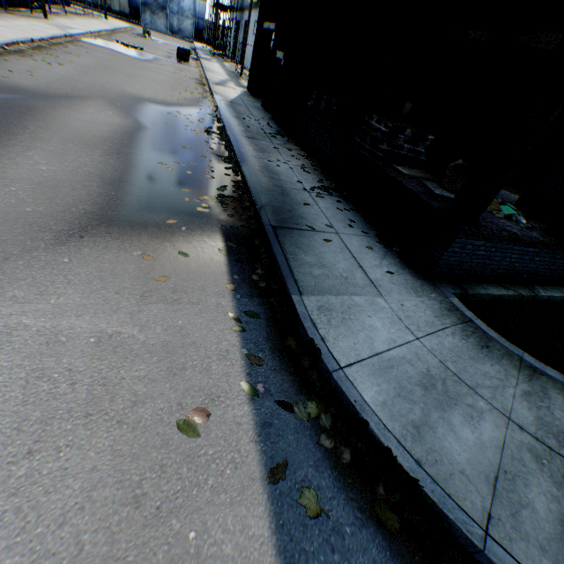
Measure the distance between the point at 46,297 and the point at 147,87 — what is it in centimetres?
1267

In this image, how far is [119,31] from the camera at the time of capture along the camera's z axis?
2814cm

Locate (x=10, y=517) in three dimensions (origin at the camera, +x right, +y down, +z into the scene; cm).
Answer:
(-164, 142, 170)

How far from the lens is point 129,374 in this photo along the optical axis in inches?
100

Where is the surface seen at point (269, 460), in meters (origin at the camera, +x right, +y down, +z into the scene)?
(-0.10, 1.46, 2.31)

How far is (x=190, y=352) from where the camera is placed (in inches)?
113

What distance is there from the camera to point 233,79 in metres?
20.5

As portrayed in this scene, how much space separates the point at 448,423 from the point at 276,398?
1737 millimetres

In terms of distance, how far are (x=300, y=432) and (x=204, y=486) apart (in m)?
0.88

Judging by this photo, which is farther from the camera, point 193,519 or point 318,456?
point 318,456

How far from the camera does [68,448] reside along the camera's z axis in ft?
6.66

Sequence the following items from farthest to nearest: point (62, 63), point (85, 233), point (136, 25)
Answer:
point (136, 25) > point (62, 63) > point (85, 233)

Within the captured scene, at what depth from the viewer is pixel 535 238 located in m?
5.19

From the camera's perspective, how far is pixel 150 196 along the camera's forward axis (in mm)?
5043

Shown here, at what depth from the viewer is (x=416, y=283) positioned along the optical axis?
15.6 feet

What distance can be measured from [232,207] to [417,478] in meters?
4.94

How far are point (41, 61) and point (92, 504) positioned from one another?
15.2 m

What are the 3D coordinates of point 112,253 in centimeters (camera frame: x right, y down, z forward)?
(-222, -37, 369)

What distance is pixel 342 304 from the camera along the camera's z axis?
3.80 meters

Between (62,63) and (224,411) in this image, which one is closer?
(224,411)

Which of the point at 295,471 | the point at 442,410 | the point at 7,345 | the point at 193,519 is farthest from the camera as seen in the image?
the point at 442,410

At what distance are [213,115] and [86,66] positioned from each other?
6099 millimetres
